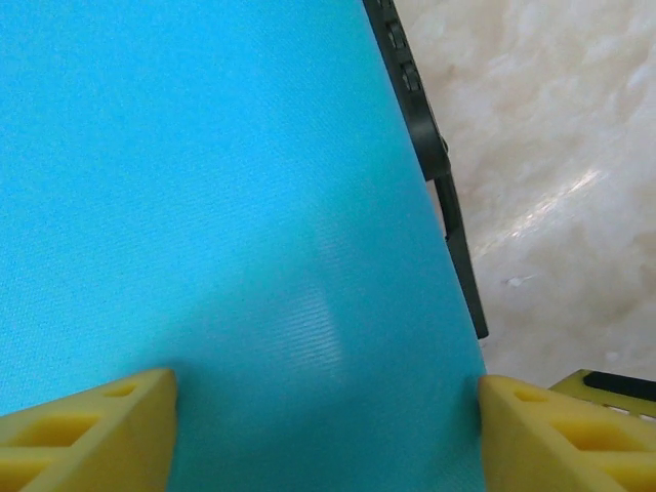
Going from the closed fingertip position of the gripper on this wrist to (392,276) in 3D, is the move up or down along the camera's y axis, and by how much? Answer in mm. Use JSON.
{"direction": "up", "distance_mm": 28}

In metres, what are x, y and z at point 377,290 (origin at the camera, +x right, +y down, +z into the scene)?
(0.013, 0.010, 0.095)

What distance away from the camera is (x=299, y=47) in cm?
9.6

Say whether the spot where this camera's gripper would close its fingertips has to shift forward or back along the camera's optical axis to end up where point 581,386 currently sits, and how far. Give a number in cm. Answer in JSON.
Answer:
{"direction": "forward", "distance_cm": 5.1}

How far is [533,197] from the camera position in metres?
0.269

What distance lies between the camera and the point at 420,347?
0.095m

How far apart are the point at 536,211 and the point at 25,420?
284 mm

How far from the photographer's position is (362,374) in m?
0.094

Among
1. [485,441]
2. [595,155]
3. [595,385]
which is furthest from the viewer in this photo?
[595,155]

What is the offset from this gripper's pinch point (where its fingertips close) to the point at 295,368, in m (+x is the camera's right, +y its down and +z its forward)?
(-0.007, -0.006, 0.001)

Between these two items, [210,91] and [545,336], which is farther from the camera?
[545,336]

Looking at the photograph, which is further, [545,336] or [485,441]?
[545,336]

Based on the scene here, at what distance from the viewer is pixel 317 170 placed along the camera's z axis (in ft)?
0.311

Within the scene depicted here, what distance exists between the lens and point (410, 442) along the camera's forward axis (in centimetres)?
9.4

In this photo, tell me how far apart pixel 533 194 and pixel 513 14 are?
127mm

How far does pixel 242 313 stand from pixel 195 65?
0.061 meters

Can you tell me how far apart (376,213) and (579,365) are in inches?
9.39

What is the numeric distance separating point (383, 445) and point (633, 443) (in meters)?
0.049

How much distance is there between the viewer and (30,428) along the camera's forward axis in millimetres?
67

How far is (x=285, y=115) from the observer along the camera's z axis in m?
0.095

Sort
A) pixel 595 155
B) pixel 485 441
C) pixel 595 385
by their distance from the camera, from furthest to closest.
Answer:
1. pixel 595 155
2. pixel 595 385
3. pixel 485 441

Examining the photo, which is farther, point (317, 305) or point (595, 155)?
point (595, 155)

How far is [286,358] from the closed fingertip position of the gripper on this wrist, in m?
0.013

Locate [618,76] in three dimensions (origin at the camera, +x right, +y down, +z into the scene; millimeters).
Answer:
(194, -113, 260)

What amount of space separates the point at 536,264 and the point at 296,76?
233 millimetres

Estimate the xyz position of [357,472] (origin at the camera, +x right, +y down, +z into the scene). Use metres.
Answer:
(0.008, 0.053, 0.094)

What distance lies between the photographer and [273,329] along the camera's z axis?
9.5cm
